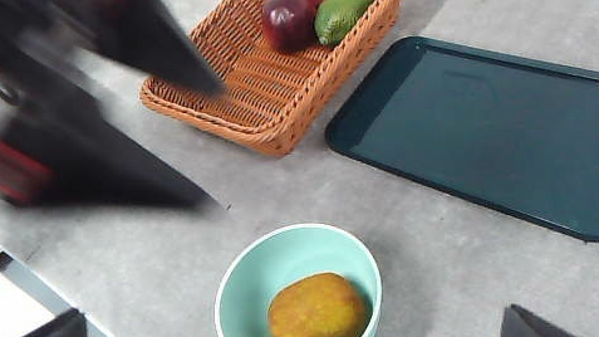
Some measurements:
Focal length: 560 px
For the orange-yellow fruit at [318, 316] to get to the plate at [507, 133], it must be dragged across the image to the right.
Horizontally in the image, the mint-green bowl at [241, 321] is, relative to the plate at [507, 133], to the left.
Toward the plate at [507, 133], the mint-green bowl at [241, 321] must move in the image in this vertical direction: up.
